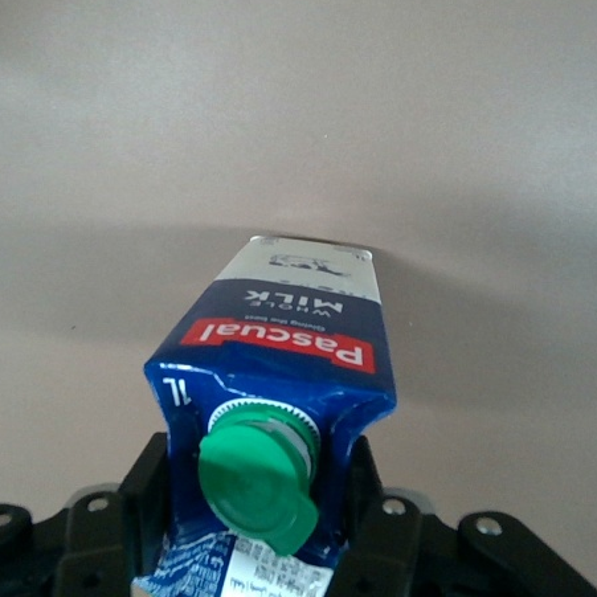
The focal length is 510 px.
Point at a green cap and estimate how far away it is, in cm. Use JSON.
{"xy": [258, 452], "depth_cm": 12.6}
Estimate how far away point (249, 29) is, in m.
0.316
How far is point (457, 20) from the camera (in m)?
0.308
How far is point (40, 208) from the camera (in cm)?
35.1
